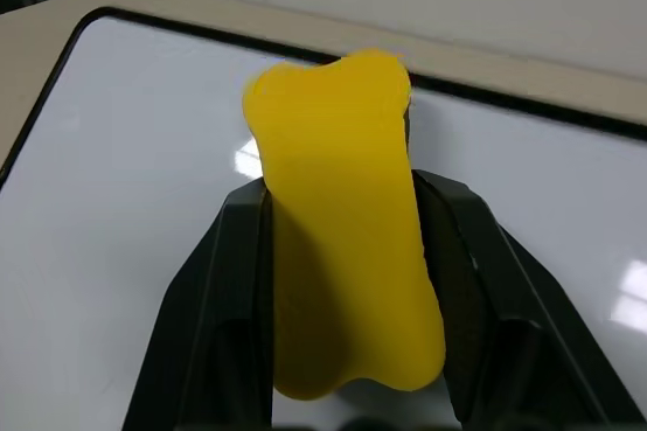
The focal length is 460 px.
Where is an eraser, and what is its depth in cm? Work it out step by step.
Location: (345, 221)
Opposite edges: (325, 64), (361, 377)
Size in pixels = √((361 − 325)² + (377 − 64)²) = 315 px
Actual size ≈ 6.4 cm
Distance from the camera = focal length × actual size ÷ size in pixels = 460 × 6.4 ÷ 315 = 9.3 cm
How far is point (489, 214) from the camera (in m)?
0.077
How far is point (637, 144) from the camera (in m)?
0.100
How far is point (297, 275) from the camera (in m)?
0.088
